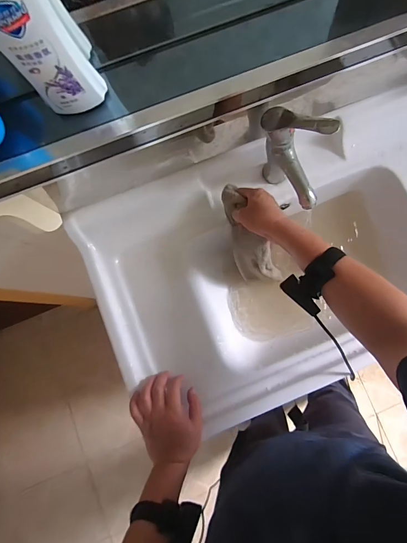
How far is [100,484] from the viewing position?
1339 mm

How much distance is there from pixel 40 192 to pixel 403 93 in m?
0.681

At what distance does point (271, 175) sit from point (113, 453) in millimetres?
1262

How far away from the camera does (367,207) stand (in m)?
0.642

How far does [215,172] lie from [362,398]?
2.692 ft

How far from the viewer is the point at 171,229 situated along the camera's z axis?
635mm

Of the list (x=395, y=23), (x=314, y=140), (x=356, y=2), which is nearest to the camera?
(x=395, y=23)

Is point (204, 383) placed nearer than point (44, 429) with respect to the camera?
Yes

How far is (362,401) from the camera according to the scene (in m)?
0.929

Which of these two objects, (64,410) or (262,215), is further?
(64,410)

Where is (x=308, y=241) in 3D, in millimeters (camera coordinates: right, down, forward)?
(155, -44, 440)

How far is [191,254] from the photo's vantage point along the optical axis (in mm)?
657

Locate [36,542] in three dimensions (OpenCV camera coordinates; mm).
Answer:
(-632, 1064, 1400)

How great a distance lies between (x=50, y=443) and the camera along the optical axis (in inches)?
57.80

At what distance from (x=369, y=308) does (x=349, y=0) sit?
16.53 inches

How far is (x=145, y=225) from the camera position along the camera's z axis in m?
0.635

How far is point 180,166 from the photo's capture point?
59.9cm

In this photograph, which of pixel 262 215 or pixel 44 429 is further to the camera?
pixel 44 429

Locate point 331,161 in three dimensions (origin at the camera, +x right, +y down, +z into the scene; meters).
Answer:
(0.266, -0.226, 0.611)

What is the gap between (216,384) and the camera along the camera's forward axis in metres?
0.593

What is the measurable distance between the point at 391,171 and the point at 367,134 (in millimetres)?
90

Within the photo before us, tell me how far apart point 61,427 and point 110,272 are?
114.9 centimetres

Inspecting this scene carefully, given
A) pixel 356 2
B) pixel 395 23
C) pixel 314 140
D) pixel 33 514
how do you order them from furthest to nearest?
1. pixel 33 514
2. pixel 314 140
3. pixel 356 2
4. pixel 395 23
